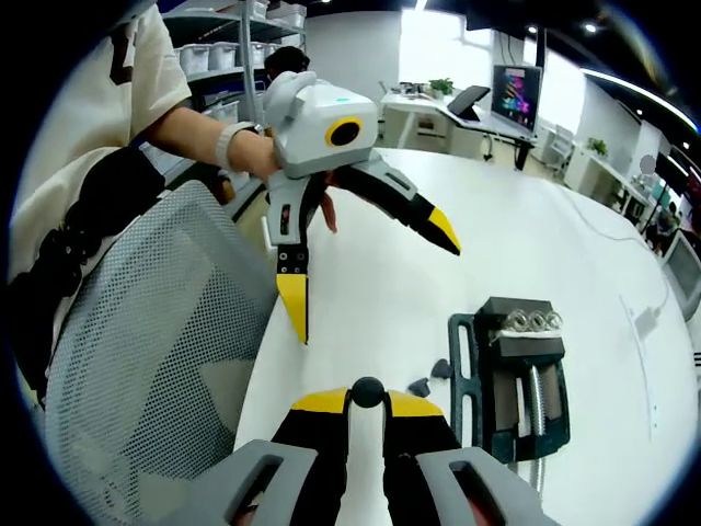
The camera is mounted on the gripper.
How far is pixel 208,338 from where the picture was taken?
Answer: 19.1 cm
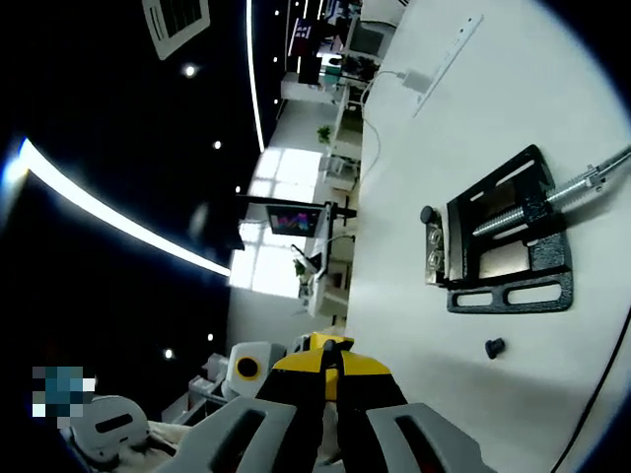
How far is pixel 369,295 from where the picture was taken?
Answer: 50.5 cm
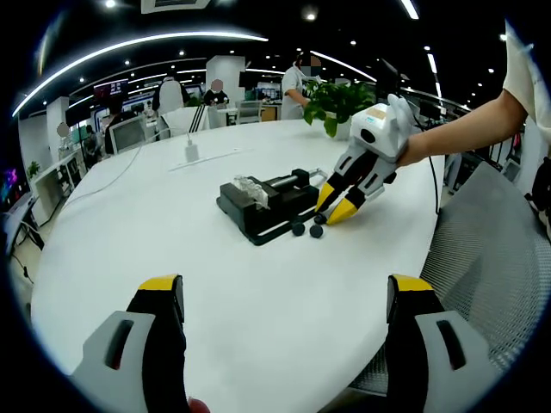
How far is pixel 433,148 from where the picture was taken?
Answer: 20.6 cm
